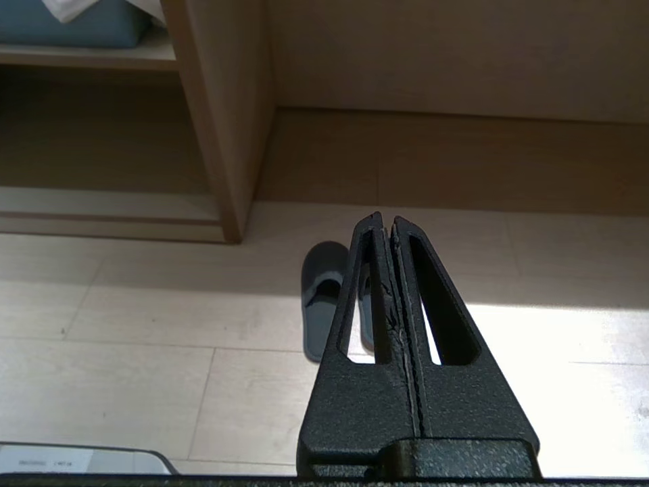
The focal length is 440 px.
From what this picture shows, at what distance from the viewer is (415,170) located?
1124mm

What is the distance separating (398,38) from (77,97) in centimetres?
87.5

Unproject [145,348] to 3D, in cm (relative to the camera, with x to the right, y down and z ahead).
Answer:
(-33.3, 19.6, 83.4)

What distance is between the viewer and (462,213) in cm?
102.6

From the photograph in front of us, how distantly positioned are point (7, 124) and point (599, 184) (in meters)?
1.518

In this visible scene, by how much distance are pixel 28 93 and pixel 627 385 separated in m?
1.583

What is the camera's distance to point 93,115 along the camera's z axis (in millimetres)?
1169

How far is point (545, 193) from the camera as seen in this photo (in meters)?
1.062

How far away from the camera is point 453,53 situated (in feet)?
3.719

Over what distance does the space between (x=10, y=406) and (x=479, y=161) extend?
113.0cm

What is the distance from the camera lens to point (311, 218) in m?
1.030

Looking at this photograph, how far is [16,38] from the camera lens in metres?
0.686

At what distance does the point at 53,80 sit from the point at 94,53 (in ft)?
2.393

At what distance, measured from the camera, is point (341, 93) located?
1.255m

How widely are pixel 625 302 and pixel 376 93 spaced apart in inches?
32.50

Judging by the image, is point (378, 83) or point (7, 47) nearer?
point (7, 47)

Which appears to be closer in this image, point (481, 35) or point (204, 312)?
point (204, 312)

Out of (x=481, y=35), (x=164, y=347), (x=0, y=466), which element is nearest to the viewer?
(x=0, y=466)

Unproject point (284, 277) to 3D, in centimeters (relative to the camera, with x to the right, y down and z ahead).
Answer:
(-8.3, 7.1, 92.7)

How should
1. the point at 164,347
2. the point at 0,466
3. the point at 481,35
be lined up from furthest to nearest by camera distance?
the point at 481,35
the point at 164,347
the point at 0,466

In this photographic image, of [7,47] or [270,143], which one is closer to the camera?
[7,47]

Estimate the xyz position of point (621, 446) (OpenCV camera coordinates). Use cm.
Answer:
(49.6, 33.9, 68.7)

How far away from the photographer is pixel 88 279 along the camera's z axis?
0.936m
